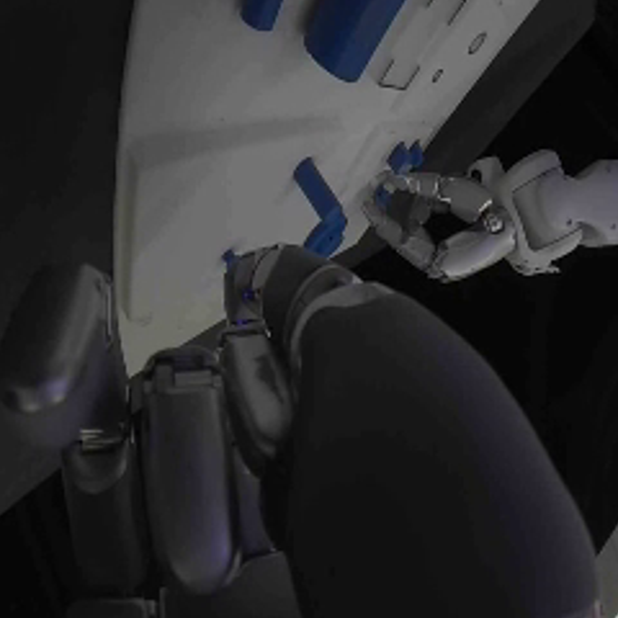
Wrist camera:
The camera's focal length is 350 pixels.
Question: Camera-wise, the spot at pixel [194, 150] or the spot at pixel [500, 34], which is closer?
Answer: The spot at pixel [194, 150].

Question: Could you check which is nearer to the camera, the spot at pixel [338, 16] or the spot at pixel [227, 233]?
Answer: The spot at pixel [338, 16].

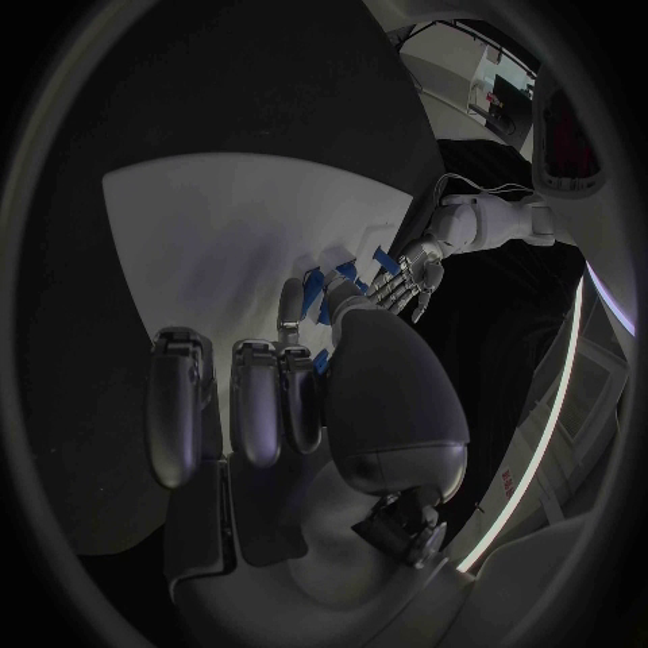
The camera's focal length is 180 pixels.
Question: Camera-wise, the spot at pixel [261, 215] or the spot at pixel [456, 235], which is closer?
Answer: The spot at pixel [261, 215].

Question: Could you check which is nearer to the camera, the spot at pixel [431, 236] or the spot at pixel [211, 196]?
Answer: The spot at pixel [211, 196].

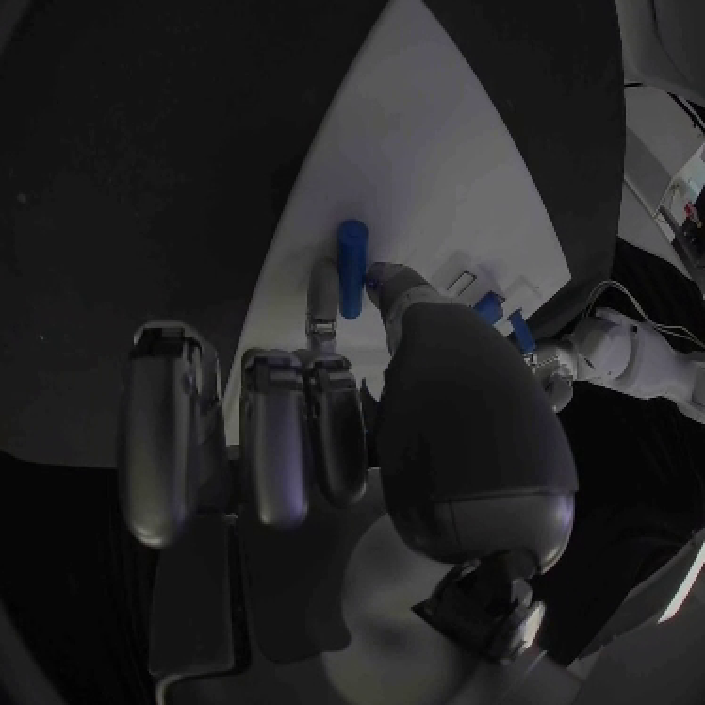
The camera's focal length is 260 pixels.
Question: Camera-wise, the spot at pixel [349, 223] or the spot at pixel [227, 208], which is closer?
Answer: The spot at pixel [227, 208].

Question: Could you check which is nearer to the camera, the spot at pixel [445, 166] or the spot at pixel [345, 121]?
Answer: The spot at pixel [345, 121].

